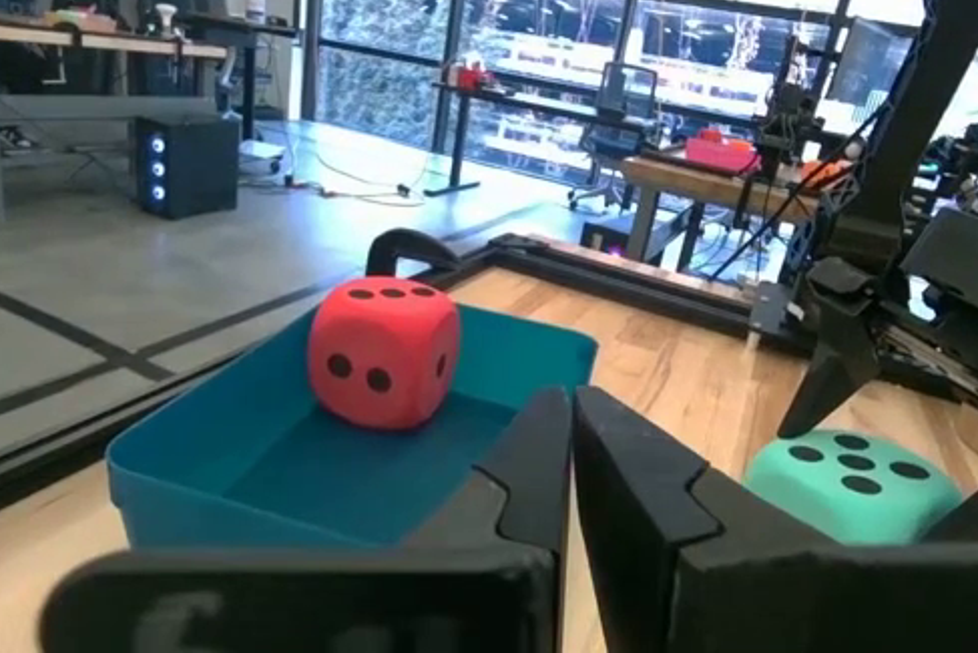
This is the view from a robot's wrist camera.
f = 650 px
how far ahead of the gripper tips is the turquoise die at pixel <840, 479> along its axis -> 15.8 centimeters
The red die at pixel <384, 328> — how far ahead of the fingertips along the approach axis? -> 26.9 centimeters
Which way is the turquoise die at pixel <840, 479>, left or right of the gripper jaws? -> right
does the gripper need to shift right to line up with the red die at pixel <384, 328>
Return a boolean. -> false
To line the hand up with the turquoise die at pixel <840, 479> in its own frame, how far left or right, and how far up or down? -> right by 14.0 centimeters, down by 12.7 centimeters
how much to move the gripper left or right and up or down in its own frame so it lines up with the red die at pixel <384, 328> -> left by 9.1 centimeters, down by 9.8 centimeters
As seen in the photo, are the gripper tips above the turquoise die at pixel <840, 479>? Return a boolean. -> true
